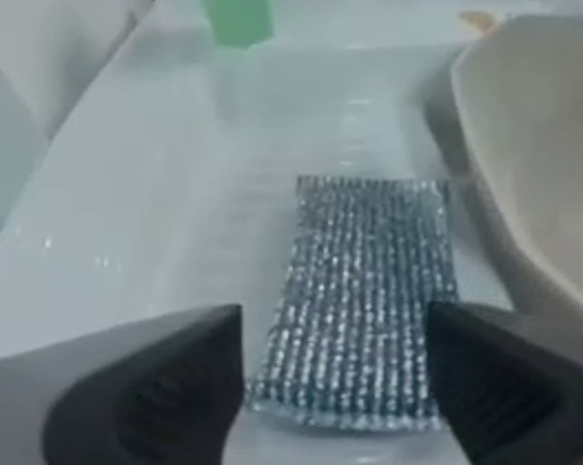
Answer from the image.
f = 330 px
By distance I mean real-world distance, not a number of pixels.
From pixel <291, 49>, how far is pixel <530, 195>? About 0.224 m.
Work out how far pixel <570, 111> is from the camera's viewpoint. About 0.233 m.
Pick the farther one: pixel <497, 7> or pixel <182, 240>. Pixel <497, 7>.
